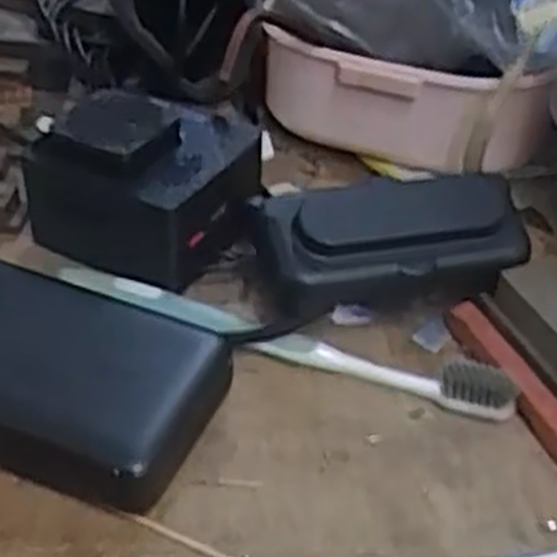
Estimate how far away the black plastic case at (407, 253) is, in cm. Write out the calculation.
Endpoints: (256, 264), (523, 225)
Actual size: about 10.7 cm
Apparent size = sqrt((523 - 256)^2 + (264 - 225)^2) = 270 px
Focal length: about 980 px
Distance from the camera = focal length * actual size / apparent size = 980 * 10.7 / 270 = 38.8 cm
